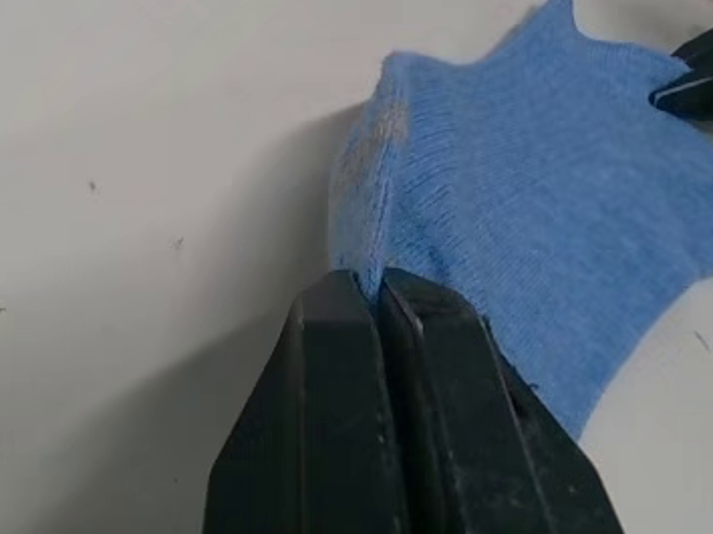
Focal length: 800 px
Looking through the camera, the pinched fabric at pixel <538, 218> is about 177 millimetres away.
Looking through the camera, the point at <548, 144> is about 198 millimetres away.
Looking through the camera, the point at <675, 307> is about 204 millimetres away.
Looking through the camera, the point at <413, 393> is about 71 millimetres away.
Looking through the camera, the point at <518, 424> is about 69 millimetres away.
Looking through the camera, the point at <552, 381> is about 153 millimetres away.
